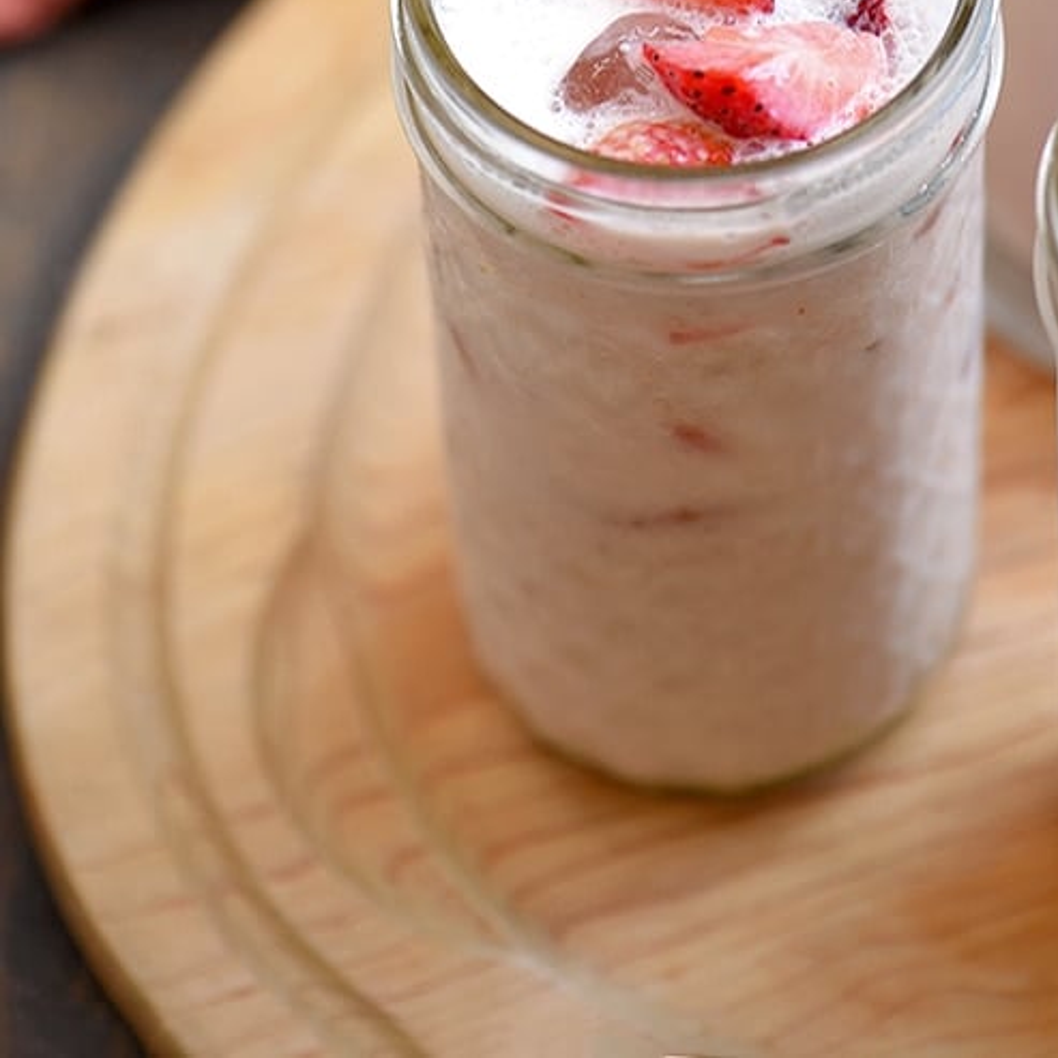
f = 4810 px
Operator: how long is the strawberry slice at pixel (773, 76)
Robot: 0.027 m
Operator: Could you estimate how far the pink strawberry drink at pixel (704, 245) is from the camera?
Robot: 0.545 m
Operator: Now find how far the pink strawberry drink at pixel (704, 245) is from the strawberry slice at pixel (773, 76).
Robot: 0.022 m
